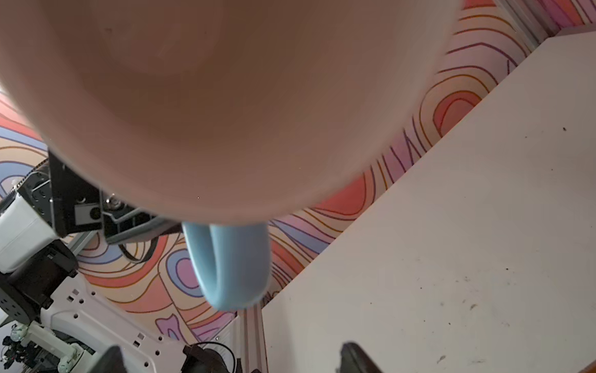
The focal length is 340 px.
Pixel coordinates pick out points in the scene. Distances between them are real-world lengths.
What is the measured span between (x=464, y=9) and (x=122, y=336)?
784 mm

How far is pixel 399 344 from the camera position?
0.455 m

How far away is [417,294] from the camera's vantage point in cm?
49.0

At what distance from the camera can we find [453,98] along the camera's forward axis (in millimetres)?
751

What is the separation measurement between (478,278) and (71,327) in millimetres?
493

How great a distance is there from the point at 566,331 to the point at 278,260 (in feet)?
1.652

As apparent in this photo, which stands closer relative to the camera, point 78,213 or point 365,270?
point 78,213

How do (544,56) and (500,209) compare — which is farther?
(544,56)

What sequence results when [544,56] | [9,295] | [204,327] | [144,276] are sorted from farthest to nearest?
[204,327] → [144,276] → [544,56] → [9,295]

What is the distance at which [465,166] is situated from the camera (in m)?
0.600

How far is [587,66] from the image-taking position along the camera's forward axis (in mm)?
573

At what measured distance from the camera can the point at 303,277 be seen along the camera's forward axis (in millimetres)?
702

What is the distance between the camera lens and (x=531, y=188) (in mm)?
486

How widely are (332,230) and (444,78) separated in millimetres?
359

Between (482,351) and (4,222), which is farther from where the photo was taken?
(482,351)

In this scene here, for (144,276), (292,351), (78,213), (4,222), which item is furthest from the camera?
(144,276)

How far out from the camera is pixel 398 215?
2.072ft

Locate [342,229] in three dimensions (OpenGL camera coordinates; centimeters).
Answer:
(8.6, -8.6, -78.2)

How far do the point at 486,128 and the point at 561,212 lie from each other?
22.4 cm

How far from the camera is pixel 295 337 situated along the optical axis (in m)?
0.594

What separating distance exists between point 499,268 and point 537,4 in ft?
1.674

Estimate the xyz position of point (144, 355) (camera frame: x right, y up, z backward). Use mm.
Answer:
(-199, -204, -423)

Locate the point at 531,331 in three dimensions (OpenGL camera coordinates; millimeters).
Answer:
(206, -122, -375)
